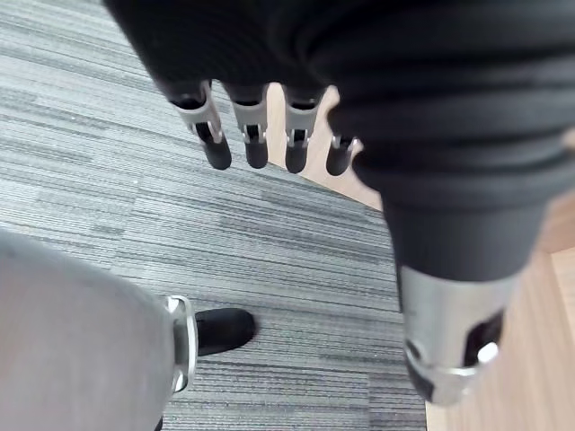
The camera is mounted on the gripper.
Query: What's the range from the camera to the point at x=290, y=245?
Result: approx. 54.1 centimeters
Query: What's the range from the camera to the point at x=6, y=108?
Result: approx. 48.7 centimeters
Query: What's the range from the camera to the point at x=181, y=40?
Result: approx. 5.7 centimeters
Query: What's the range from the camera to the point at x=217, y=405?
Result: approx. 41.5 centimeters
Query: What's the range from the camera to the point at x=107, y=175?
Result: approx. 49.1 centimeters
Query: What's the range from the camera to the point at x=211, y=64?
Result: approx. 6.3 centimeters
Query: From the camera, how far is the point at x=341, y=208?
Result: approx. 60.7 centimeters
